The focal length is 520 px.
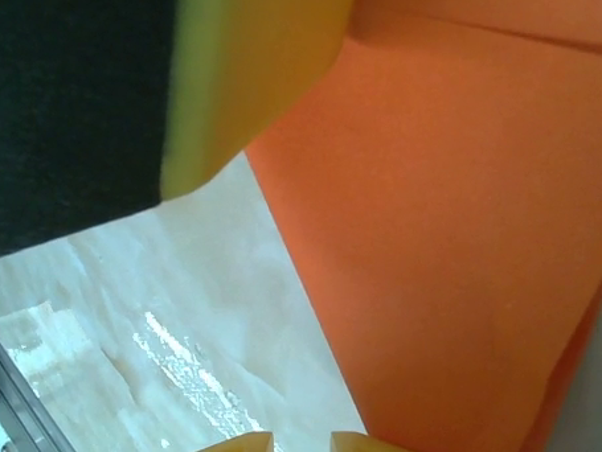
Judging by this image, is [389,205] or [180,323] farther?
[180,323]

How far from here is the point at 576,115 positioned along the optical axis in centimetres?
6.3

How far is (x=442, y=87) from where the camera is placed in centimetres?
7.4

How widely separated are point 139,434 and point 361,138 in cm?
14.4

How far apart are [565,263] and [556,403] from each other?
0.85 inches

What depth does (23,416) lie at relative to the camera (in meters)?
0.278

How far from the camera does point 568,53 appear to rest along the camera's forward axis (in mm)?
63

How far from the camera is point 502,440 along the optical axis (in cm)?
8.0

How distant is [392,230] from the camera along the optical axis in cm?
8.5

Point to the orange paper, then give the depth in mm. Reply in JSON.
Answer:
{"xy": [473, 241], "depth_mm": 76}

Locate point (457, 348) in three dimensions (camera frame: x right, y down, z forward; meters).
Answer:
(0.025, 0.020, 0.082)

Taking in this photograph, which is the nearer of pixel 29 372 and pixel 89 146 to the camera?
pixel 89 146

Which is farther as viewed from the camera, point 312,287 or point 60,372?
point 60,372

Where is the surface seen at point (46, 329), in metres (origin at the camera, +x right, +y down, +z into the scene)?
(-0.107, 0.044, 0.216)

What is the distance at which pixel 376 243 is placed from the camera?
0.088 metres

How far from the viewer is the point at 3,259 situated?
0.231m

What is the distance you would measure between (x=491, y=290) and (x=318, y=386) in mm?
47
